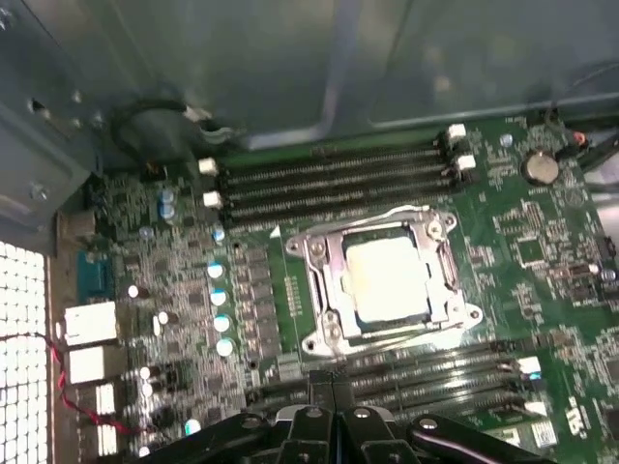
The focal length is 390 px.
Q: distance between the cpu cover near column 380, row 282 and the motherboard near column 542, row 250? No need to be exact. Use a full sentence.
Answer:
As the crow flies, the cpu cover near column 380, row 282 to the motherboard near column 542, row 250 is 10 centimetres.
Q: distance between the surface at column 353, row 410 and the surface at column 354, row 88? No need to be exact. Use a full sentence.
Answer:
Between the surface at column 353, row 410 and the surface at column 354, row 88, the distance is 15 centimetres.
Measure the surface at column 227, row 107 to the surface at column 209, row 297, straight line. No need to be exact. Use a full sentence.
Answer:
The surface at column 227, row 107 and the surface at column 209, row 297 sit about 10 centimetres from each other.
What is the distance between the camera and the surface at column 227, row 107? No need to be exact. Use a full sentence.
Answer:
From the viewpoint of this photo, the surface at column 227, row 107 is 19 centimetres away.
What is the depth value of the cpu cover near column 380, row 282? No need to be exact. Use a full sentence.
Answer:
The camera sees the cpu cover near column 380, row 282 at a depth of 21 centimetres.
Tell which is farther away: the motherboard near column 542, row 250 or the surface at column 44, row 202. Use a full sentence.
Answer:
Between the motherboard near column 542, row 250 and the surface at column 44, row 202, the one lying at greater depth is the motherboard near column 542, row 250.
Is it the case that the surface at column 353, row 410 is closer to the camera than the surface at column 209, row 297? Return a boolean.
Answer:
true
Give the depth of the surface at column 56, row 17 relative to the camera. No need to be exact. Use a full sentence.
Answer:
Relative to the camera, the surface at column 56, row 17 sits at a depth of 13 centimetres.
